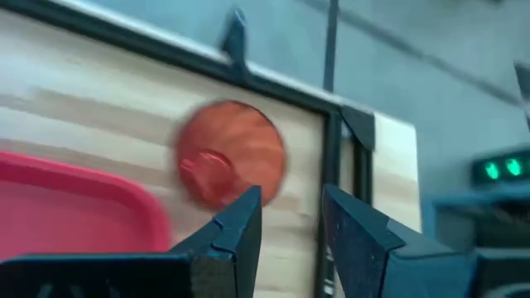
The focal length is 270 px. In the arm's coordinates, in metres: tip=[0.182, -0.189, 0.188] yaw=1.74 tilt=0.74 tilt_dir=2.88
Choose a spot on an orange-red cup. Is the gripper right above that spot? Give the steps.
Orange-red cup: at (230, 161)
Spot straight below the gripper: (208, 219)
Offset right in the image ≈ 0.020 m
Offset up in the image ≈ 0.066 m
Image right, in the arm's axes = (cos(yaw), sin(yaw)) = (cos(1.74), sin(1.74)) = (-0.168, 0.986)
Image up, in the arm's axes = (-sin(yaw), cos(yaw)) = (-0.986, -0.168)
Move = offset right × image right + offset up × image up = 0.020 × (-0.168, 0.986) + 0.066 × (-0.986, -0.168) = (-0.068, 0.009) m
New position = tip + move = (0.182, -0.189) + (-0.068, 0.009) = (0.114, -0.180) m
Length of the move = √((-0.068)² + 0.009²) = 0.069 m
Lined up (within 0.02 m)? 0.069 ≥ 0.02, so no
